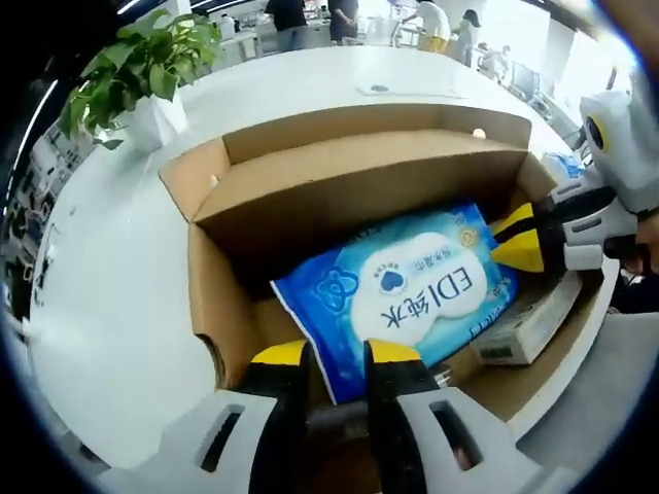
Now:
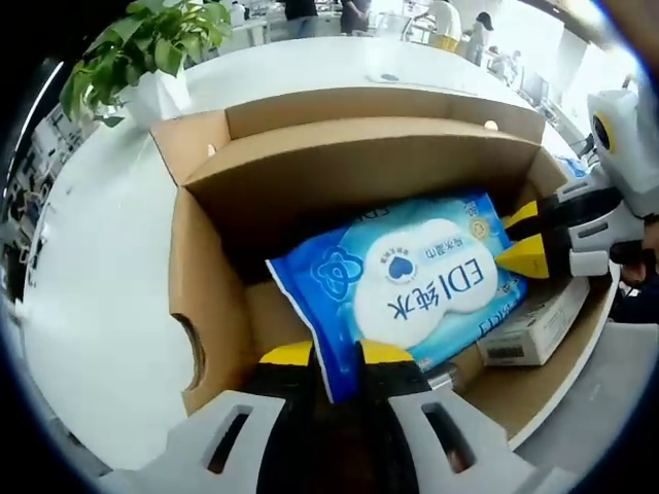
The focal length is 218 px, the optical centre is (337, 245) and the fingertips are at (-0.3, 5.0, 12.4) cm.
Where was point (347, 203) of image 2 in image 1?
[342, 224]
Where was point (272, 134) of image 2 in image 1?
[270, 159]
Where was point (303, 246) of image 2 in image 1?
[303, 267]
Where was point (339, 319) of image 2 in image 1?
[338, 330]
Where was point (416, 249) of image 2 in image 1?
[406, 263]
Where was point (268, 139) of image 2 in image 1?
[267, 169]
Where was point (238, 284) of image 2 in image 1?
[246, 301]
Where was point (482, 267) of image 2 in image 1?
[470, 274]
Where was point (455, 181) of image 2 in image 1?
[445, 193]
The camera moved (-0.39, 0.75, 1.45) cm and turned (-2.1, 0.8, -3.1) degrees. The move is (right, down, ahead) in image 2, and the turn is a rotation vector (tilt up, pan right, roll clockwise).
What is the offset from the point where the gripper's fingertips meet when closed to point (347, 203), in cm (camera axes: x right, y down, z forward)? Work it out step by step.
In image 1: (342, 224)
Lens distortion: too large to triangulate
Depth: about 13.4 cm
Right of the camera = (x - centre x) * depth / focal length = (347 - 337) * 13.4 / 218 = 0.6 cm
Down from the camera = (y - centre y) * depth / focal length = (203 - 245) * 13.4 / 218 = -2.6 cm
From the fingertips = (right, down, depth) - fingertips = (0.6, -2.6, 13.4) - (-0.3, 5.0, 12.4) = (0.9, -7.6, 1.0) cm
Between the fingers? no
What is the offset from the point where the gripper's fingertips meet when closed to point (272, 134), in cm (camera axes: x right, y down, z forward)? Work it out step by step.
In image 1: (270, 159)
Lens distortion: too large to triangulate
Depth: about 16.5 cm
Right of the camera: about -5.6 cm
Down from the camera: about -9.6 cm
From the fingertips = (right, down, depth) - fingertips = (-5.6, -9.6, 16.5) - (-0.3, 5.0, 12.4) = (-5.3, -14.6, 4.1) cm
Between the fingers? no
